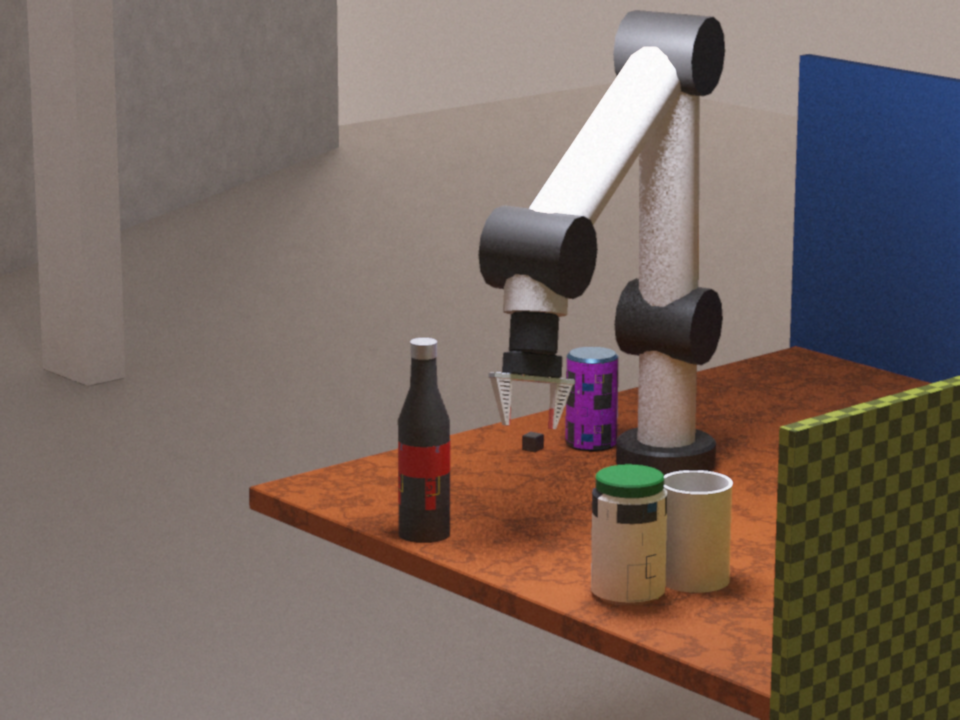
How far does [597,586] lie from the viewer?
291.5cm

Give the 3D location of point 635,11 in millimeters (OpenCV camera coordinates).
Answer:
(185, -416, 3229)

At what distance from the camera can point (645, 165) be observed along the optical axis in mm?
3243

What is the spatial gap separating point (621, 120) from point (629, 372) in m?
2.86

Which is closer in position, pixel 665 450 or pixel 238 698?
pixel 665 450

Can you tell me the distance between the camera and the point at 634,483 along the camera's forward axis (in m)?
2.87

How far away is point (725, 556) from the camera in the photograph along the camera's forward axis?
116.21 inches

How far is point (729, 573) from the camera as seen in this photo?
297.3cm

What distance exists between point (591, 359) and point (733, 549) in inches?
16.14

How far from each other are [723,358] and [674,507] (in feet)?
10.38

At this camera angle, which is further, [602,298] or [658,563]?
[602,298]

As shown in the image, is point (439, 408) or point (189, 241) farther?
point (189, 241)

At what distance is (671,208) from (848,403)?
0.53 metres

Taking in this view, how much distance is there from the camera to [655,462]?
3.31m

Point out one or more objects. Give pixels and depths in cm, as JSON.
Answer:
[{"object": "bottle", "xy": [423, 452], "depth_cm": 306.7}, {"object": "mug", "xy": [698, 531], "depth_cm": 292.6}]

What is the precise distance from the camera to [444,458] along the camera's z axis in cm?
308.1

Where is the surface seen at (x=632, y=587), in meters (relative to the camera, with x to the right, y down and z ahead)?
(0.163, 0.243, 2.895)

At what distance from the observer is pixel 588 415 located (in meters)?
3.41
